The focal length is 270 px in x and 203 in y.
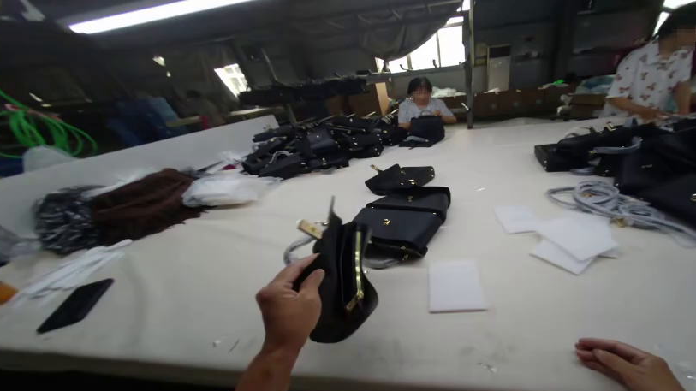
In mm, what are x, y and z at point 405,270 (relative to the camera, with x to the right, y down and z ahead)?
(135, 236, 616)

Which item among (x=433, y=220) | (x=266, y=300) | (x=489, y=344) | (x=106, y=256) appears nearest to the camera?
(x=266, y=300)

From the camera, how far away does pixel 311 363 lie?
18.85 inches

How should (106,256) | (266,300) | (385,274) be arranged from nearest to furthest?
(266,300), (385,274), (106,256)

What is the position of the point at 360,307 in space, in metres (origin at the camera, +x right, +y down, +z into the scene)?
(0.021, 0.223, 0.409)

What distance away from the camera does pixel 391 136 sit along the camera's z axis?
5.534ft

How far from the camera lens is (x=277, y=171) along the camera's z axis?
1.452 metres

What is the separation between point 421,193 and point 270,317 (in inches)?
25.10

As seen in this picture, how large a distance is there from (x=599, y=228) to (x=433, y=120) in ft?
4.563

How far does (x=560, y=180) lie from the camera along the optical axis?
81.5 centimetres

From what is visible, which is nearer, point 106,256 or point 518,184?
point 518,184

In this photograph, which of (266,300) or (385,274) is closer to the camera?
(266,300)

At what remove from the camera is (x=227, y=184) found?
1.266 m

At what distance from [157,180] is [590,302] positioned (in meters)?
1.481

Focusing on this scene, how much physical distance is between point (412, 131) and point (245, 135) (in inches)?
41.24

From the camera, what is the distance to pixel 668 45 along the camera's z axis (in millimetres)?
995

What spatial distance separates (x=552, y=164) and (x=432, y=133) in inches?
31.70

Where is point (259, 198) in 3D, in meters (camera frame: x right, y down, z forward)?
(-0.344, 0.013, 1.224)

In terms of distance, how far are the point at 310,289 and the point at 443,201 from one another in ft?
1.822

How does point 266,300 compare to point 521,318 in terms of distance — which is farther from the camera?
point 521,318

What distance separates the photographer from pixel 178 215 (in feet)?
4.234

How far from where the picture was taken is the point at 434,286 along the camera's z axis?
548 millimetres

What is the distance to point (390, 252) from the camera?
659 millimetres
